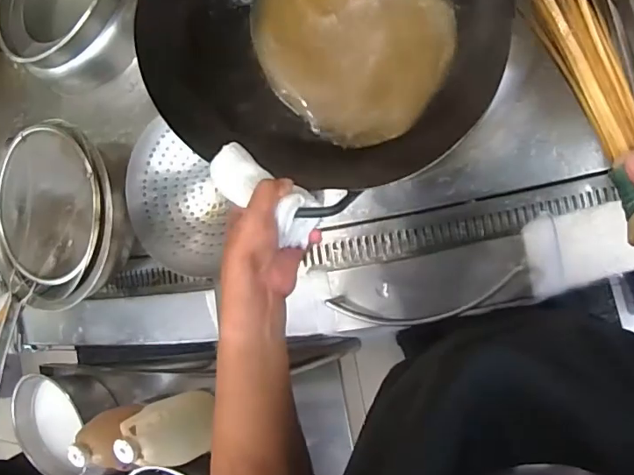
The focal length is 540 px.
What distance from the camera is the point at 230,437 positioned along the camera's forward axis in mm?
438

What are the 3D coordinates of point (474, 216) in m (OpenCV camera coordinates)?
(0.224, -0.027, 0.755)

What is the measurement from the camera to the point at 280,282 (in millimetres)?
482

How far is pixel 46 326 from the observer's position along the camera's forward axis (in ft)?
2.89

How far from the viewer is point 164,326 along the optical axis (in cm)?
84.8

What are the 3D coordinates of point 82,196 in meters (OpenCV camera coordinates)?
(-0.365, -0.045, 0.787)

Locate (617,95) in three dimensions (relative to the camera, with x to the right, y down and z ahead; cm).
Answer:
(24.3, -10.9, 38.3)

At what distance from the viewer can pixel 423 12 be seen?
2.061ft

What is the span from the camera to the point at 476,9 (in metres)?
0.58

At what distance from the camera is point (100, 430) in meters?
0.63

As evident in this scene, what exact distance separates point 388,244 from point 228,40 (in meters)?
0.36

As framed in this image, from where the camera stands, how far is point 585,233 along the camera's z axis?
600mm

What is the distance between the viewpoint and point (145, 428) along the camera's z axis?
635mm
